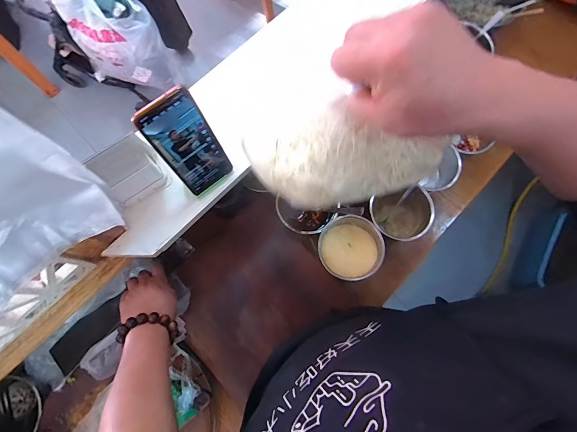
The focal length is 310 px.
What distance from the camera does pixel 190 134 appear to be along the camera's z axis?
0.417 meters

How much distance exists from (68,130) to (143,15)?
0.847 m

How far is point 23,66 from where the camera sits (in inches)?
55.80

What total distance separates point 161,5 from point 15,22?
1.167 metres

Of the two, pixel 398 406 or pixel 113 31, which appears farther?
pixel 113 31

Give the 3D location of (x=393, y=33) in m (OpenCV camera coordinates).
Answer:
(0.074, -0.129, 0.222)

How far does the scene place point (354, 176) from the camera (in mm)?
320

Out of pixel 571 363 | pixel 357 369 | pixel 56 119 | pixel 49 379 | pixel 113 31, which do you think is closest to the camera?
pixel 571 363

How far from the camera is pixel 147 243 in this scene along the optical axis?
485 mm

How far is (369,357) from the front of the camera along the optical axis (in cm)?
30.9

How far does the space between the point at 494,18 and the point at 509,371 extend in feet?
2.706

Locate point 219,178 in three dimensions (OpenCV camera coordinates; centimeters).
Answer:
(-11.0, -6.0, 50.1)

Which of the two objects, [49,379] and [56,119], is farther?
[56,119]

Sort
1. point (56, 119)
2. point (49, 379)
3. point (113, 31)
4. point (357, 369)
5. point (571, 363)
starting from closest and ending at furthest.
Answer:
point (571, 363) < point (357, 369) < point (49, 379) < point (113, 31) < point (56, 119)

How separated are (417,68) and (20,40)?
7.644ft

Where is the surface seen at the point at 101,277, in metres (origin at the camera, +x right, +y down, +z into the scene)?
(-0.323, 0.106, 0.543)

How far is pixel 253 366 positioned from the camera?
0.607 meters

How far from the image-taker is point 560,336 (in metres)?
0.229

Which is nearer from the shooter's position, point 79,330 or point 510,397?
point 510,397

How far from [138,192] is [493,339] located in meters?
0.484

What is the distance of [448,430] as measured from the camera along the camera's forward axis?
0.208 m

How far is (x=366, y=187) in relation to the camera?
335 mm

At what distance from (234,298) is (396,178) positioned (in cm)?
44.3
